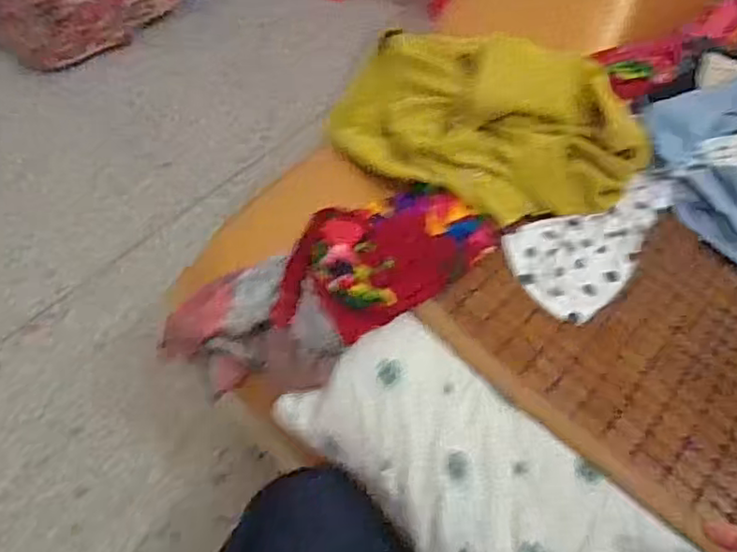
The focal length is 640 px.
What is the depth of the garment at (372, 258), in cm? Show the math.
Edge pixels: (271, 319), (468, 208)
Actual size ≈ 21.6 cm
Apparent size = √((468 - 271)² + (319 - 208)²) = 226 px
Distance from the camera = focal length · actual size / apparent size = 640 · 21.6 / 226 = 61.2 cm
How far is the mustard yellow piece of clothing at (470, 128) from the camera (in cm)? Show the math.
Edge pixels: (368, 57), (645, 168)
Actual size ≈ 32.2 cm
Apparent size = √((645 - 368)² + (168 - 57)²) = 298 px
Distance from the camera = focal length · actual size / apparent size = 640 · 32.2 / 298 = 69.2 cm
